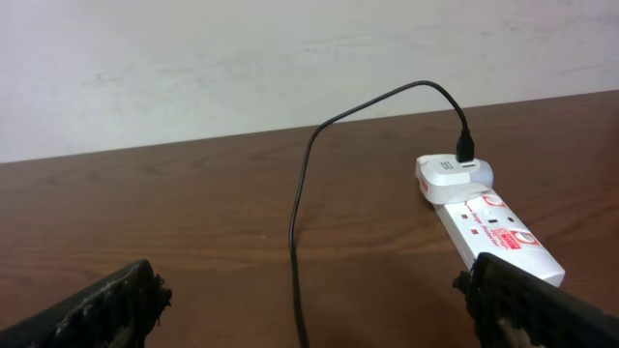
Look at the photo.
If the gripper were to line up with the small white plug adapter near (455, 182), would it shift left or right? Right
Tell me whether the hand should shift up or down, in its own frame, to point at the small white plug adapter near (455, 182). Down
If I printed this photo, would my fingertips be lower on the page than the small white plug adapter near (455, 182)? Yes
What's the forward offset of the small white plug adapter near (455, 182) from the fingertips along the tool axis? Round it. 21 centimetres
